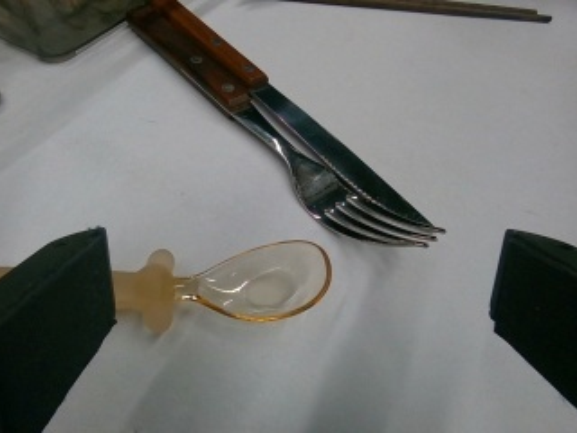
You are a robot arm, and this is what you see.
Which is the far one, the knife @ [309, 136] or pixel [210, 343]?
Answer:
the knife @ [309, 136]
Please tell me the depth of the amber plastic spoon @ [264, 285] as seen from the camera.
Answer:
about 136 millimetres
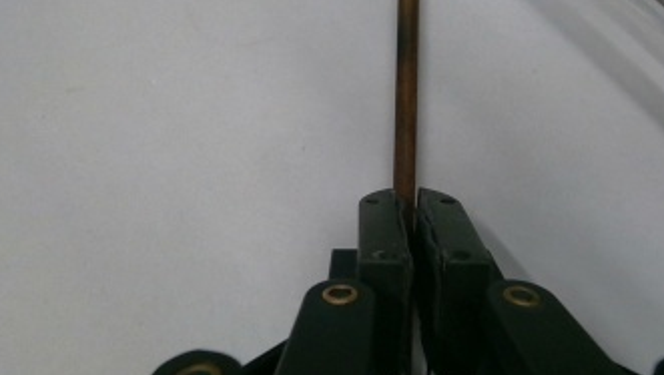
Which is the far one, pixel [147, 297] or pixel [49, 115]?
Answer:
pixel [49, 115]
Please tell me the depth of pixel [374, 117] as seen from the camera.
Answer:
about 121 millimetres
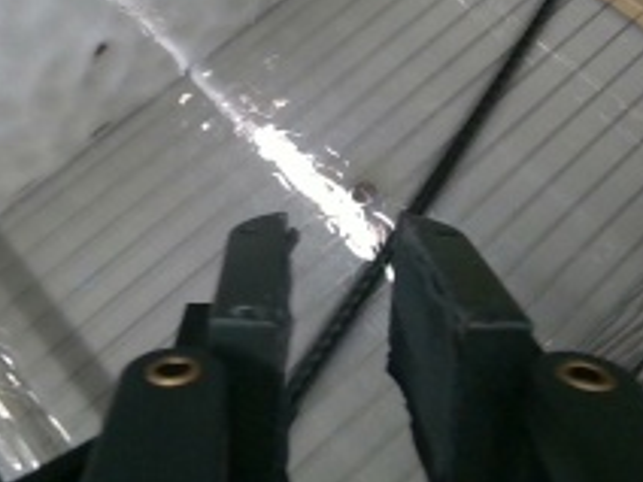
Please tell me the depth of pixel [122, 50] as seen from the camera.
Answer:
about 193 millimetres
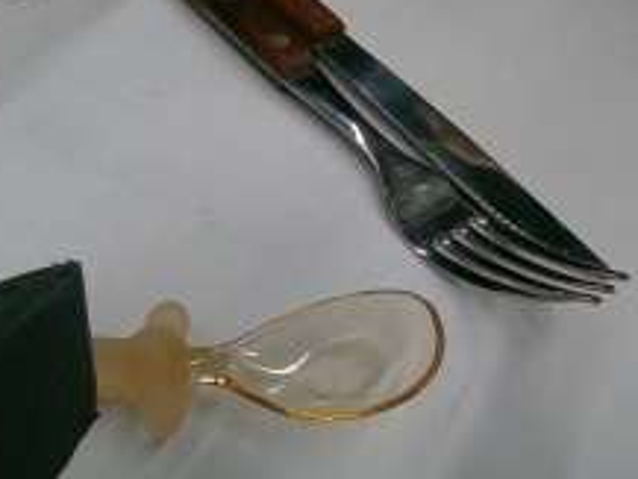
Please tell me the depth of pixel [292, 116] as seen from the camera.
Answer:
about 184 millimetres
